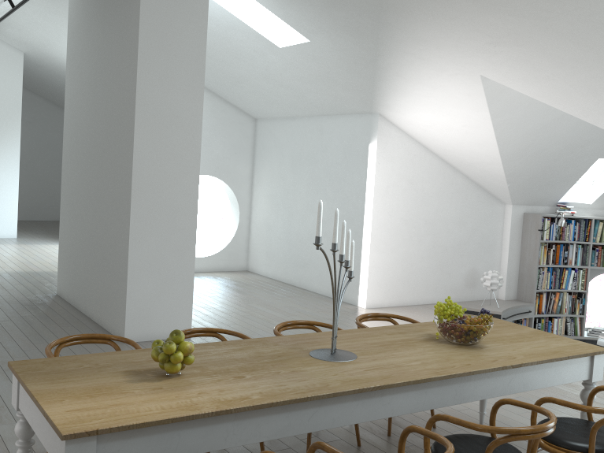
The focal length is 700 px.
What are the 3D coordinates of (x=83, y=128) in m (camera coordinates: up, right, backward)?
(1.14, -2.56, -8.24)

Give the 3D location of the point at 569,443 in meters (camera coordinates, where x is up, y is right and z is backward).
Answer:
(-1.12, 1.39, -3.60)

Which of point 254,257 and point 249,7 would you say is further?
point 254,257

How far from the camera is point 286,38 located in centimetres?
831

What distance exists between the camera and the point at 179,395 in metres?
3.04

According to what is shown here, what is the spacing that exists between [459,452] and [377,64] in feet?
17.1

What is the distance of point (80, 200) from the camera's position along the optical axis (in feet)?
27.2

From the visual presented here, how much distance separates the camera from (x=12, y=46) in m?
14.3

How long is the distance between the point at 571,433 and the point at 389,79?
16.7ft

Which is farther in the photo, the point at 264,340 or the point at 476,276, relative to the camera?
the point at 476,276

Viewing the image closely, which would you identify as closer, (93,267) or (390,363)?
(390,363)

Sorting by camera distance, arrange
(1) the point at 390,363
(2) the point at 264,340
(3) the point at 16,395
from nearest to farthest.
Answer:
(3) the point at 16,395 → (1) the point at 390,363 → (2) the point at 264,340

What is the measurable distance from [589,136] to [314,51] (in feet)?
12.4

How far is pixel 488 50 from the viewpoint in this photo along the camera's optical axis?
6.38 m

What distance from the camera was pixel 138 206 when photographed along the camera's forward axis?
6.86m

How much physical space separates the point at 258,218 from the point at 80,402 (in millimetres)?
9010

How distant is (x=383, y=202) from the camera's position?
30.7 ft

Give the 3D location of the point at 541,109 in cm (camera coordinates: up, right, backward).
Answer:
(135, 275, -791)

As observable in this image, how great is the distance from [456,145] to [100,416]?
7.18 metres

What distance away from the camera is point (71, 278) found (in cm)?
858

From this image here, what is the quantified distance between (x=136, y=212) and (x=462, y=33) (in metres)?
3.52

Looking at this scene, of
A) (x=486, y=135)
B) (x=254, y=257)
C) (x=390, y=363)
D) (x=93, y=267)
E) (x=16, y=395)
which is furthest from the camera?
(x=254, y=257)

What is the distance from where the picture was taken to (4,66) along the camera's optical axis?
47.0 ft
